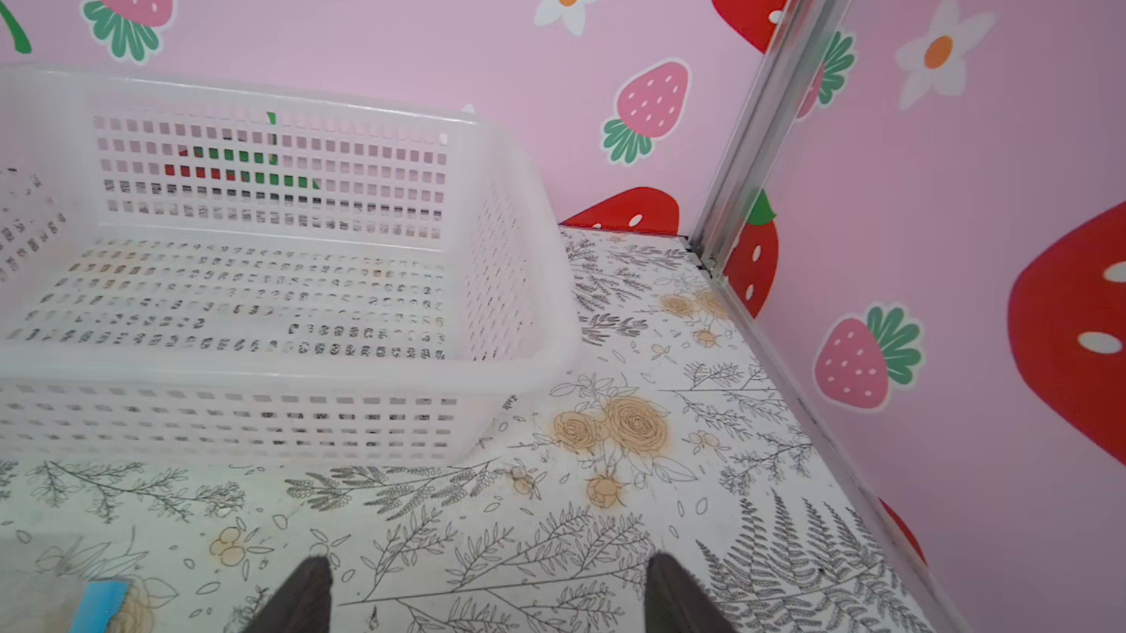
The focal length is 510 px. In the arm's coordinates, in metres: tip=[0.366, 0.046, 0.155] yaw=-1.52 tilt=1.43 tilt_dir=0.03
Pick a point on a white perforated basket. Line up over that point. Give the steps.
White perforated basket: pixel (80, 263)
Where the gripper would land: below the image
Gap right in the image ≈ -0.266 m
Gap up in the image ≈ 0.257 m
Image right, in the arm's axes = (cos(yaw), sin(yaw)) = (cos(-1.52), sin(-1.52)) = (0.051, -0.999)
Image up, in the arm's axes = (-sin(yaw), cos(yaw)) = (0.999, 0.051)
Move = gap right × image right + gap up × image up = -0.266 × (0.051, -0.999) + 0.257 × (0.999, 0.051) = (0.243, 0.279) m
Target = tip + move = (0.366, 0.046) + (0.243, 0.279) = (0.609, 0.325) m
Distance to move = √(0.243² + 0.279²) = 0.370 m
Lined up to begin with (within 0.02 m)? 0.370 ≥ 0.02, so no
